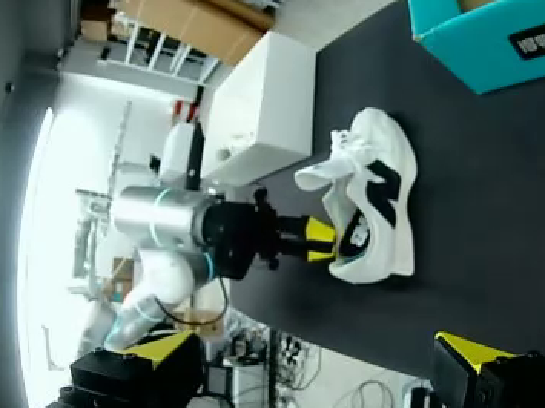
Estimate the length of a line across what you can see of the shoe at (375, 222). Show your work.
Actual size ≈ 24.4 cm
Edge pixels: (340, 131), (396, 275)
Size in the image = √((396 − 340)² + (275 − 131)²) = 155 px
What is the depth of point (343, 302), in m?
0.584
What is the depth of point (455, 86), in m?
0.439
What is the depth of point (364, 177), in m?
0.459
